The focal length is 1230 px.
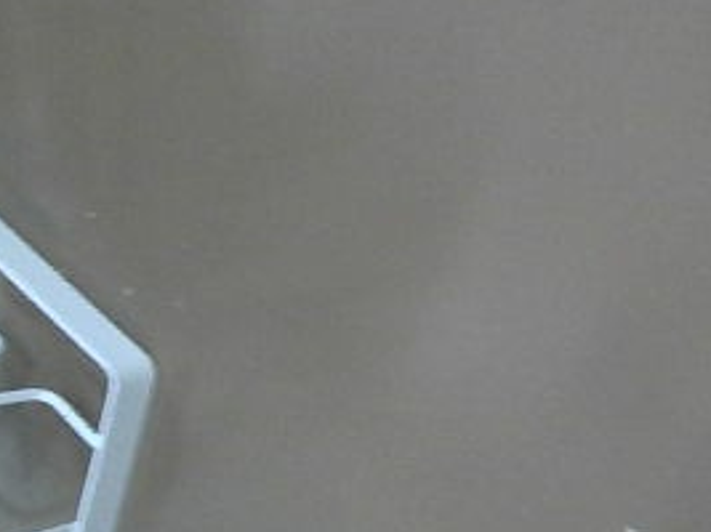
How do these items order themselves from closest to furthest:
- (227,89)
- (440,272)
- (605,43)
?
(605,43) → (440,272) → (227,89)

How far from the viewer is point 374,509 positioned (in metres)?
0.307

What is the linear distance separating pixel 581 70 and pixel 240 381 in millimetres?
135

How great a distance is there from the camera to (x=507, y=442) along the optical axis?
0.899 ft

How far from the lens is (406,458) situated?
0.297 meters

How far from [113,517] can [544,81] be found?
20.2 cm

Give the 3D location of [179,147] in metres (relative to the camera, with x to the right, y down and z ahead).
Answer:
(-0.045, -0.031, 0.340)

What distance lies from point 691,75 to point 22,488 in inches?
10.92

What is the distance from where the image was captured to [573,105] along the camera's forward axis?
25.1 centimetres

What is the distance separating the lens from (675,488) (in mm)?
244

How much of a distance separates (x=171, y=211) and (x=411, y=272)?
0.282ft

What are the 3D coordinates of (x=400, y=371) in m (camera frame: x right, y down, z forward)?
(0.011, 0.025, 0.294)

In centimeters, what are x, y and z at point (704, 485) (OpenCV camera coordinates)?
(7.0, 4.4, 23.9)

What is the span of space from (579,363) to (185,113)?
0.440 ft

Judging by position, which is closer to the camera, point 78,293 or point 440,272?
point 440,272

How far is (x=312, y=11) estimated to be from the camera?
0.300 metres

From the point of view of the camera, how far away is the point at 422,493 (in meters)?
0.294

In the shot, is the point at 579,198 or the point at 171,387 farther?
the point at 171,387

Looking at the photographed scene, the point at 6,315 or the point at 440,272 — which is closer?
the point at 440,272

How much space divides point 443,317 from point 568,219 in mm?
43

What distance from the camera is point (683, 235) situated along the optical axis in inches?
9.31

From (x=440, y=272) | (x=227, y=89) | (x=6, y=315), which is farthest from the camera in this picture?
(x=6, y=315)

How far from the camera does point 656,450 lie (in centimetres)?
24.6
